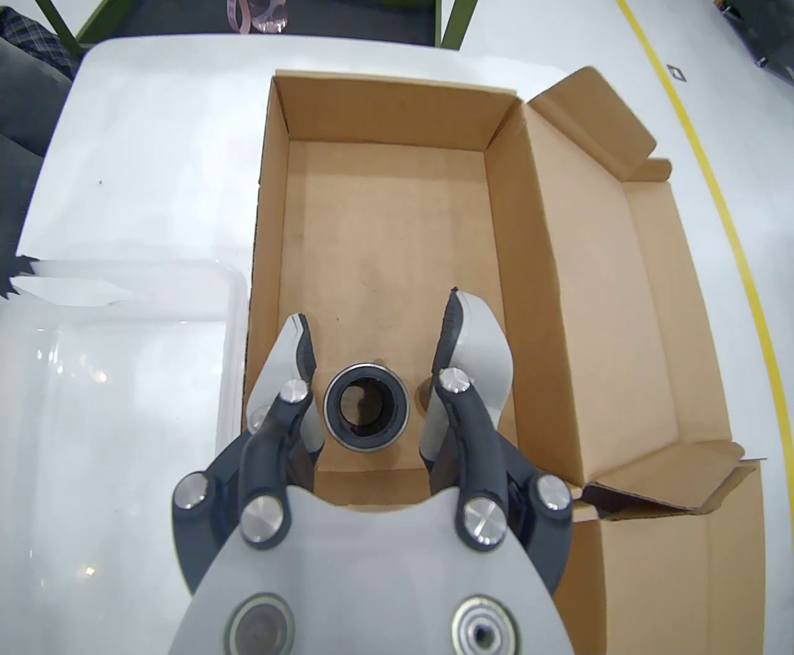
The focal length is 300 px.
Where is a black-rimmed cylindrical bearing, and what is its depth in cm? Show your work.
Pixel: (362, 376)
Edges: (366, 363), (366, 451)
Size in pixels = 451 - 363 = 88 px
Real size ≈ 5.1 cm
Depth = focal length × real size / size in pixels = 300 × 5.1 / 88 = 17.4 cm
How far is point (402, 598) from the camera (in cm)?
4.7
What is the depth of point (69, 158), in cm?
26.5
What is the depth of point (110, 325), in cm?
23.5
